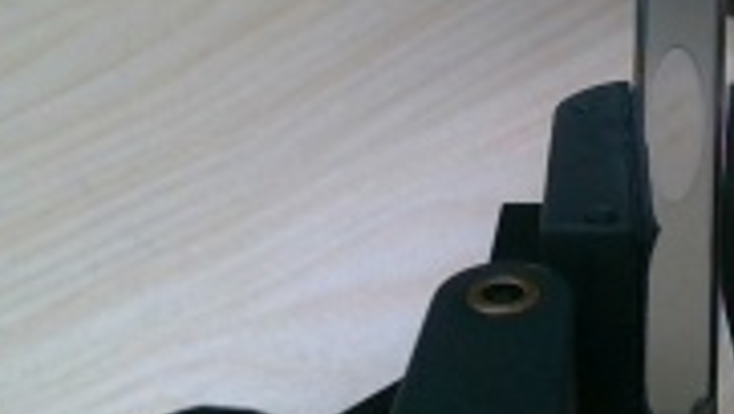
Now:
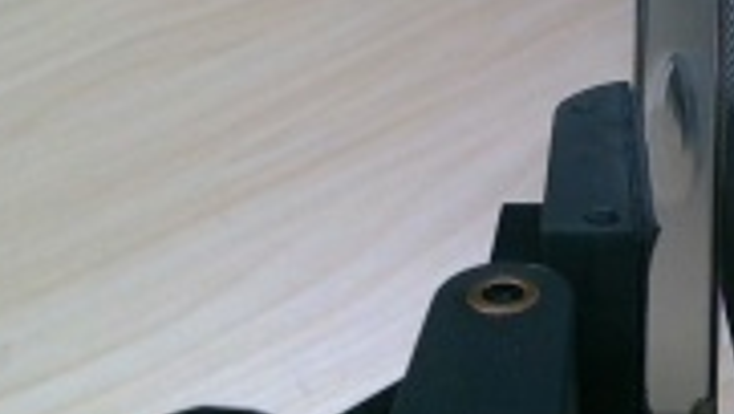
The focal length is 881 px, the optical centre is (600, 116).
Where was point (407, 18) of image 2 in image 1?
out of view
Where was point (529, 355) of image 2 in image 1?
on the gripper
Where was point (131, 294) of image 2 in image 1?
out of view
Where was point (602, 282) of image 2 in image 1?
on the gripper
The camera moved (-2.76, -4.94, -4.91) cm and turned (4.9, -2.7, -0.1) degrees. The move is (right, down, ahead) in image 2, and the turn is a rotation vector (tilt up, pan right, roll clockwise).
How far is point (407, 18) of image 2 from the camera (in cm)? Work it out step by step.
In image 1: out of view, so can't triangulate
Depth by eye ≈ 37.8 cm
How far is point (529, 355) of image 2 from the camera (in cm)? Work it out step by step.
In image 1: it moves with the camera, so can't triangulate
Depth by eye ≈ 6.5 cm
